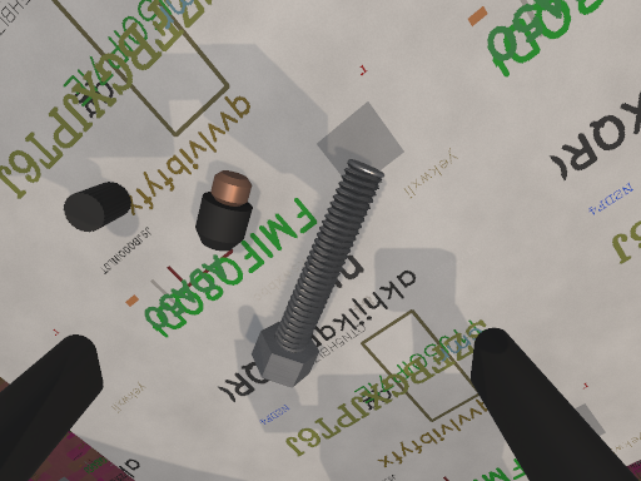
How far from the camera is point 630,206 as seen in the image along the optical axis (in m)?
0.204

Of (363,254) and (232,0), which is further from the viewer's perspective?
(363,254)

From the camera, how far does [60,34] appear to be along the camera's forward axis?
180 mm

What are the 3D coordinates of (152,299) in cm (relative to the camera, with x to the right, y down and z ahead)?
(-10.1, 3.6, 22.8)

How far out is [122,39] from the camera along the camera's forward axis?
18.1 cm

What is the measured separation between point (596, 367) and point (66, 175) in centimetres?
33.0

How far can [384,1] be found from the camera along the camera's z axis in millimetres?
174

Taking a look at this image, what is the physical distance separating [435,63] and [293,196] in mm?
95

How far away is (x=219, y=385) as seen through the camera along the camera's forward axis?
0.815 feet

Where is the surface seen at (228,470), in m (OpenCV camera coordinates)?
(-0.066, 0.165, 0.274)

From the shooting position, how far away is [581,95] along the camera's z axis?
185 millimetres

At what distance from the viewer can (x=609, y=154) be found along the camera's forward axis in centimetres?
19.5

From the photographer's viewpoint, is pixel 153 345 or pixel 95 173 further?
pixel 153 345

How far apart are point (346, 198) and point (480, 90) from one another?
8.4 centimetres

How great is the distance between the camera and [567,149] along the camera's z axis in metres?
0.194

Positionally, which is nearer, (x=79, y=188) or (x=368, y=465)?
(x=79, y=188)

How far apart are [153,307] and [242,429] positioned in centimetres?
10.5
